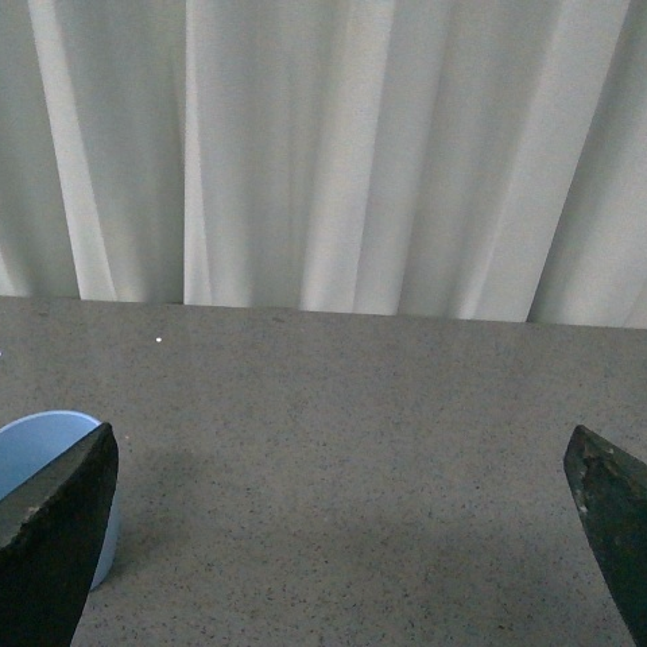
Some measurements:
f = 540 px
The blue cup at [31, 441] closer than 20cm to the fingertips?
No.
